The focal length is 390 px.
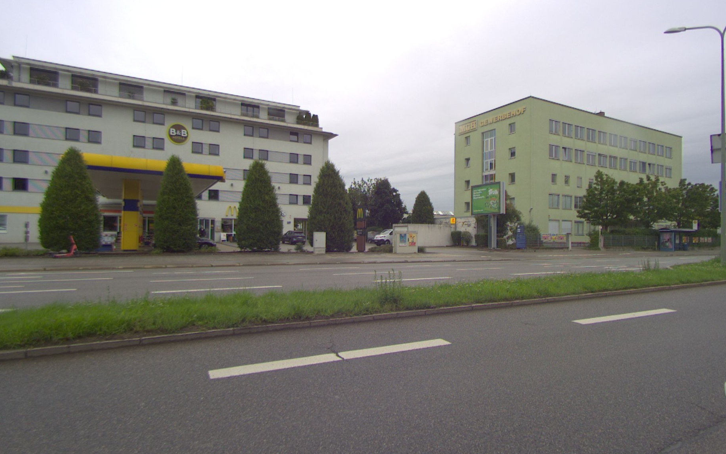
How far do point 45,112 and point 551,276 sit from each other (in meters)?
50.0

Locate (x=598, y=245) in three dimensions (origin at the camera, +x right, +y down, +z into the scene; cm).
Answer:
(2530, 190, 4188)

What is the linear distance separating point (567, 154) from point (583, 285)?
5346 cm

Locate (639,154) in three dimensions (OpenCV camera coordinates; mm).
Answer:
(45815, -11583, 64605)

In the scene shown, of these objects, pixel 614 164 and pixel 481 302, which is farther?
pixel 614 164

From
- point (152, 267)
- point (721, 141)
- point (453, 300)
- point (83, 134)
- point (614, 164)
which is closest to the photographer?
point (453, 300)

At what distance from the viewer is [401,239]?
2894cm

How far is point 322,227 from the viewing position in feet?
87.4

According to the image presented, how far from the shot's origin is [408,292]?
23.7 feet

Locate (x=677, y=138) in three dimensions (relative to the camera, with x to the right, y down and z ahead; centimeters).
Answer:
(5690, -1536, 7069)

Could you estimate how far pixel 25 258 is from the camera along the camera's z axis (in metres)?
17.2

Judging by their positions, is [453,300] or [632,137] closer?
[453,300]

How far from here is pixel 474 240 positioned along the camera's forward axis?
41247 millimetres

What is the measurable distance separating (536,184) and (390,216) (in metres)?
20.0

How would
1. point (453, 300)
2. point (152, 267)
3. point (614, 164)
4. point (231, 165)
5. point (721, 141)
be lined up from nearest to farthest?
point (453, 300)
point (152, 267)
point (721, 141)
point (231, 165)
point (614, 164)

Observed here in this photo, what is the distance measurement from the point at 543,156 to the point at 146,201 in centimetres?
4991

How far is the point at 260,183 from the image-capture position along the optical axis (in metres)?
25.2

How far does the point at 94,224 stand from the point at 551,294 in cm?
2237

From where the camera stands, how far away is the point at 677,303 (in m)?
8.34

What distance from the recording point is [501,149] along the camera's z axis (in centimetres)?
5490

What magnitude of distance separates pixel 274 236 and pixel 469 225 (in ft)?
78.1

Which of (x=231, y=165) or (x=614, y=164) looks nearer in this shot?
(x=231, y=165)

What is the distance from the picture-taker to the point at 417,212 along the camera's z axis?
153 ft
